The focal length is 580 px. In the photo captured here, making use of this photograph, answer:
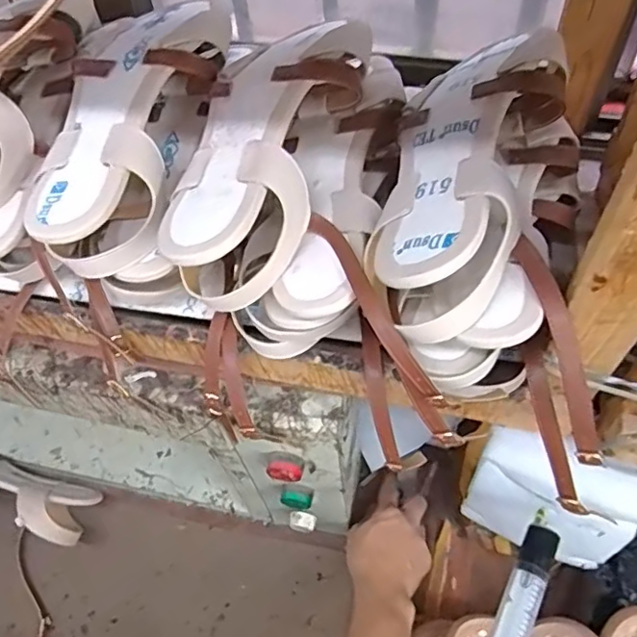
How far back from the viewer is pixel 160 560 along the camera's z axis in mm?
628

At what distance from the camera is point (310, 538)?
2.079 ft

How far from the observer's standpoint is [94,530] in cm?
64.3

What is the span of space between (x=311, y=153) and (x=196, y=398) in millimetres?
194

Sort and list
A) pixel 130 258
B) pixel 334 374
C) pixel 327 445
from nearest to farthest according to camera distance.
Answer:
pixel 130 258 < pixel 334 374 < pixel 327 445

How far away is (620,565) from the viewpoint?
1.815 feet

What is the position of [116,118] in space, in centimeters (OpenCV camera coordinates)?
(-12.0, -11.9, 34.8)

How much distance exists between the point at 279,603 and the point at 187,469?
7.10 inches

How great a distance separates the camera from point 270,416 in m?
0.41

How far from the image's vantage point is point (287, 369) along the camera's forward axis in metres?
0.39

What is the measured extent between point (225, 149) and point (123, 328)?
145 mm

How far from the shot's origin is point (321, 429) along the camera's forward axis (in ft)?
1.34

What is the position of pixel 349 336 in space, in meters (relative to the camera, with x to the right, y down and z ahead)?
(0.020, 0.011, 0.376)

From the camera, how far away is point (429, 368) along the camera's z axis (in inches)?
12.40

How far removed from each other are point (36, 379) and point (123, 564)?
0.28 metres

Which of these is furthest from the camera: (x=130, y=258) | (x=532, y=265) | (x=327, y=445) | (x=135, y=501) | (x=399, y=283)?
(x=135, y=501)

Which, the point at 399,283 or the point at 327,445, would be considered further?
the point at 327,445

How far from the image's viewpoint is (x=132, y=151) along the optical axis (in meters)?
0.34

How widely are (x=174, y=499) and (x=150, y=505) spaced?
2.8 centimetres

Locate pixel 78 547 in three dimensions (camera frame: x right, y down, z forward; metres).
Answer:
(-0.260, 0.249, 0.633)

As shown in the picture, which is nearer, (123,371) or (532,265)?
(532,265)

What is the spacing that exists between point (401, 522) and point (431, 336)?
35.1 centimetres

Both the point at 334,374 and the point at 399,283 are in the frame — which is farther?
the point at 334,374
